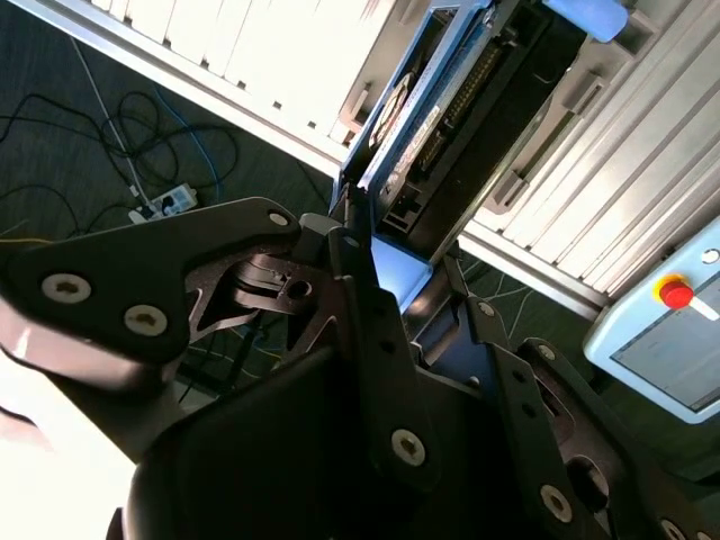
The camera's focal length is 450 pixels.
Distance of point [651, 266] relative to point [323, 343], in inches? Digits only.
21.2
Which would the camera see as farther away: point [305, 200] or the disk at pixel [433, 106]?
point [305, 200]
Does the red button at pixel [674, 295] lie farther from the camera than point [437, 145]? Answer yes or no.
yes
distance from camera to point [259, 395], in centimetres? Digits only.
7.0
